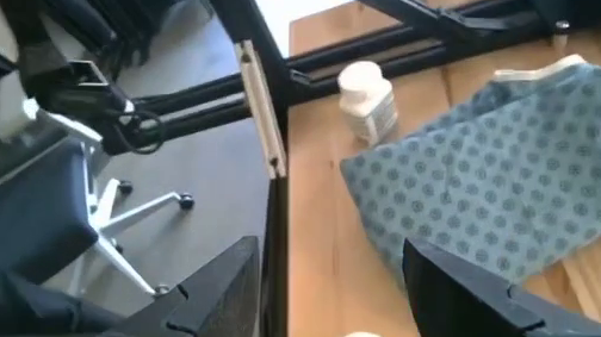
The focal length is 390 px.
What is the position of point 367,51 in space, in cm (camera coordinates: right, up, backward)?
(8.6, 14.8, -49.7)

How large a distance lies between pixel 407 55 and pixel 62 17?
2.782 metres

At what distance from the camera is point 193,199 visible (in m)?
1.652

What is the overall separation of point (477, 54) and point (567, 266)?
25.1cm

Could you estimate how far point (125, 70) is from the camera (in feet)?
8.481

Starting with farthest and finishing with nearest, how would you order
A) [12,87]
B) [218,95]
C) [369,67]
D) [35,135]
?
[35,135], [12,87], [218,95], [369,67]

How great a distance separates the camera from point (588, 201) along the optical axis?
279 millimetres

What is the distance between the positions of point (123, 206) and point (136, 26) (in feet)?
4.986

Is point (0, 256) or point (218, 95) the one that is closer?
point (218, 95)

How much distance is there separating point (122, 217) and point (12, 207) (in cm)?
39.8

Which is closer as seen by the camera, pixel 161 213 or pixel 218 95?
pixel 218 95

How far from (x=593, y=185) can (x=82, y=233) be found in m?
1.147

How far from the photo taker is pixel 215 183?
5.465ft

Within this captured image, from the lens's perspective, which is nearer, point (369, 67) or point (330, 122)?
point (369, 67)

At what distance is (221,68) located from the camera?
219.2 cm

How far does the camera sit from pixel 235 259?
0.088 metres

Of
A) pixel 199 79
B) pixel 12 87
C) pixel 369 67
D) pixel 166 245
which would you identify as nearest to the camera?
pixel 369 67

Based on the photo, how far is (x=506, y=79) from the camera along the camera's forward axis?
340 millimetres

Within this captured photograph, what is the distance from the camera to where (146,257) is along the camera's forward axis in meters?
1.558

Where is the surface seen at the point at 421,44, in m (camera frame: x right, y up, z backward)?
(0.144, 0.147, -0.467)

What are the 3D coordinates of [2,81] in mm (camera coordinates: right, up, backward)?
(-830, 242, -1077)

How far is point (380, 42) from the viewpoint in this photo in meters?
0.488

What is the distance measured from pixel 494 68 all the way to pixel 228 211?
4.145ft
